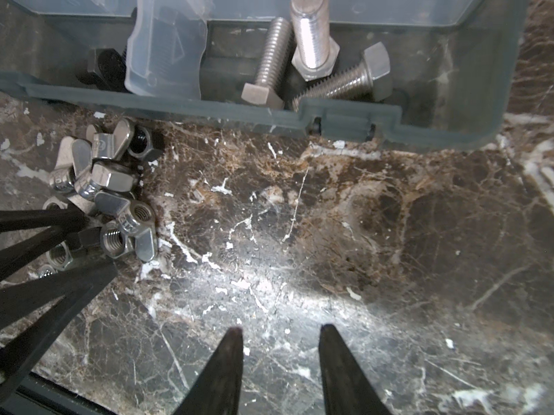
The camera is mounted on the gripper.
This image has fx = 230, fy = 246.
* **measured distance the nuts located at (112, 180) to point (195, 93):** 7.6 cm.
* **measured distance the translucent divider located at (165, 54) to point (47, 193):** 16.6 cm.
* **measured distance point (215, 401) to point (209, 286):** 11.0 cm.
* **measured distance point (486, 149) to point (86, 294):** 24.3 cm.
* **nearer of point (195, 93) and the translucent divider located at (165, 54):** The translucent divider located at (165, 54).
